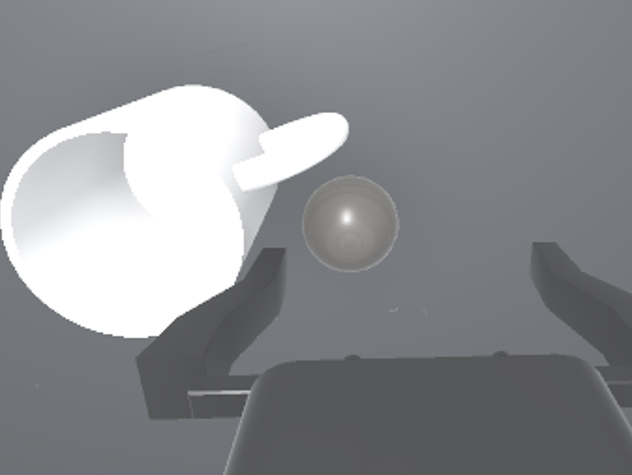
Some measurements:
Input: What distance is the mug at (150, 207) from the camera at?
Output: 0.240 metres
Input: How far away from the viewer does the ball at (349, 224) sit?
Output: 0.198 metres
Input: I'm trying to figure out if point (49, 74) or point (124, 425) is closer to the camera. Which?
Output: point (49, 74)
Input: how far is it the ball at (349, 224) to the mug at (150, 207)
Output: 0.096 metres
